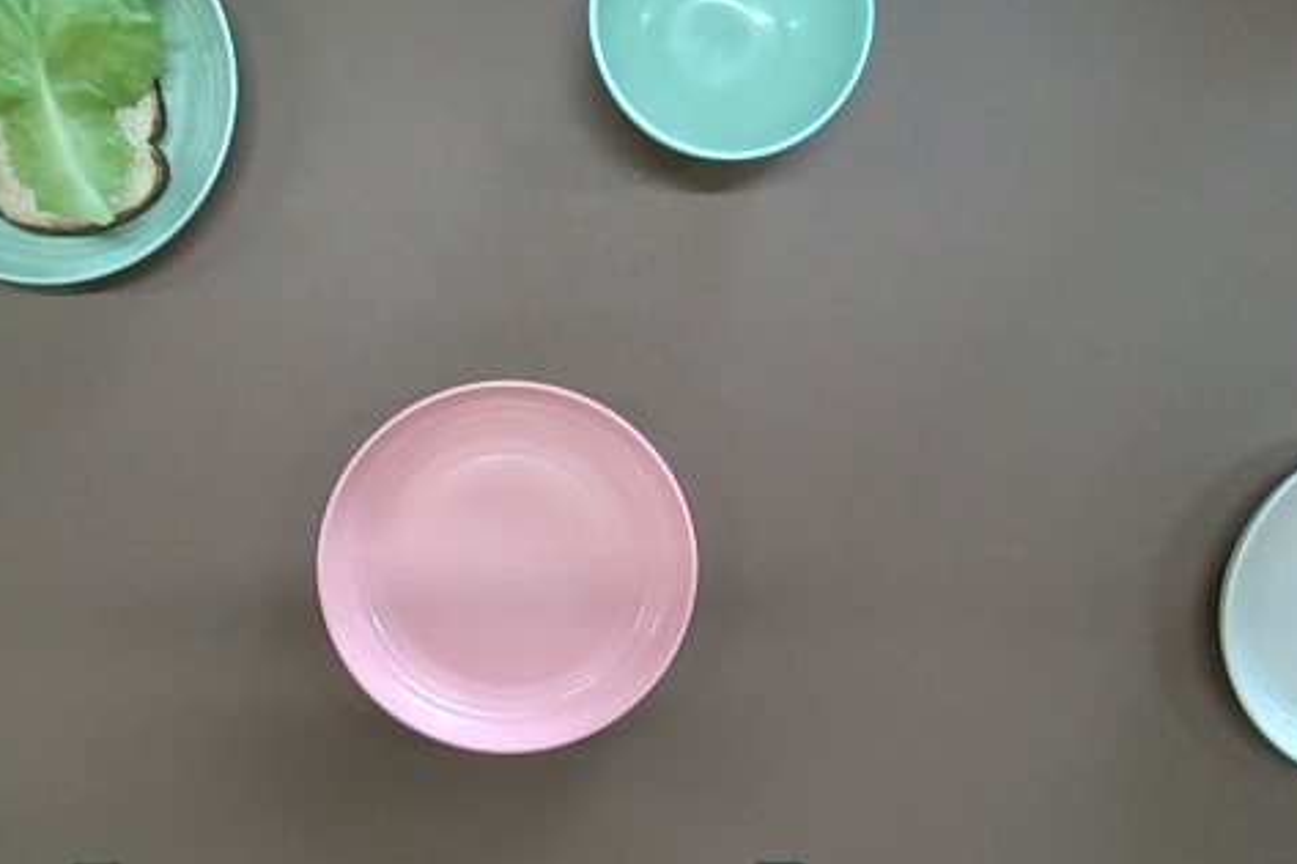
* **width of the pink plate at column 505, row 536 (mm):** 198
* **straight-line distance the pink plate at column 505, row 536 to the green bowl at column 730, row 1 (mm):** 295
